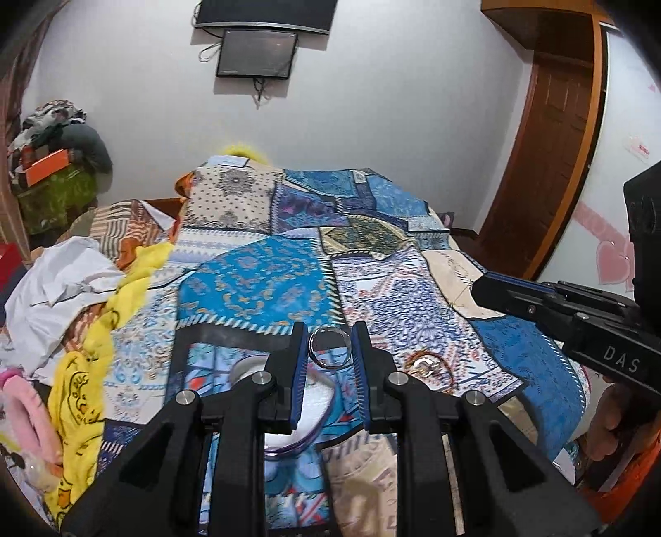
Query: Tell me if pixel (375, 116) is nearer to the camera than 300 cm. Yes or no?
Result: yes
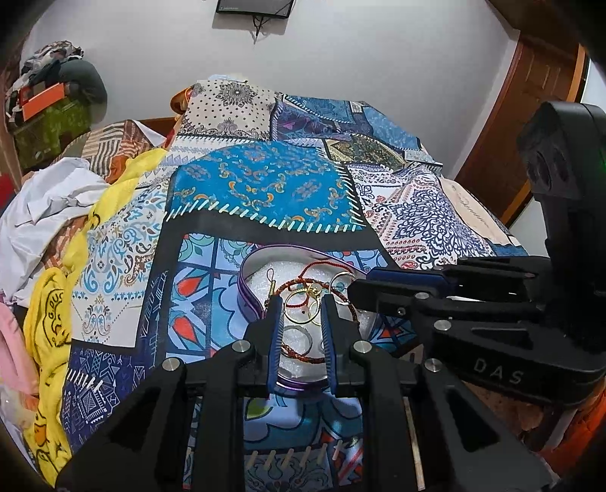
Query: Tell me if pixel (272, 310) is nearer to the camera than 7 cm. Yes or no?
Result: no
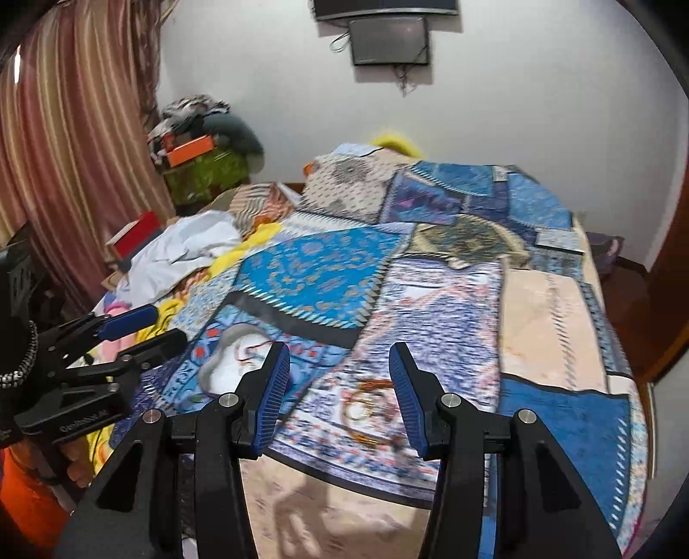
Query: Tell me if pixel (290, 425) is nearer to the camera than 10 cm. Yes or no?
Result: no
